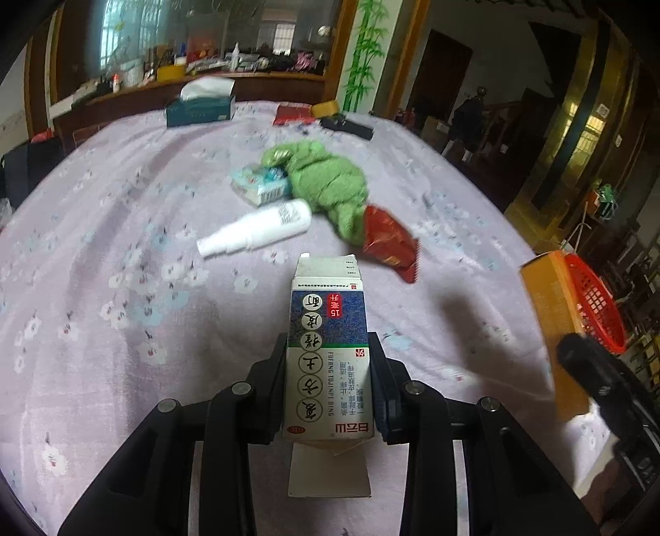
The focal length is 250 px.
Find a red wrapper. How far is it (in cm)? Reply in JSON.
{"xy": [387, 243], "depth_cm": 18.7}
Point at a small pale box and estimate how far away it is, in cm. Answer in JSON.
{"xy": [259, 185], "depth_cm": 24.1}
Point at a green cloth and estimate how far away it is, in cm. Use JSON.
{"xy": [330, 185], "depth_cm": 21.4}
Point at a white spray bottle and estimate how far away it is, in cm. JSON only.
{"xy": [258, 232], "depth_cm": 19.6}
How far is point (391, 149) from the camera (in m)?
0.454
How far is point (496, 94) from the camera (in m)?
2.936
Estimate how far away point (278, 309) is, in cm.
17.3
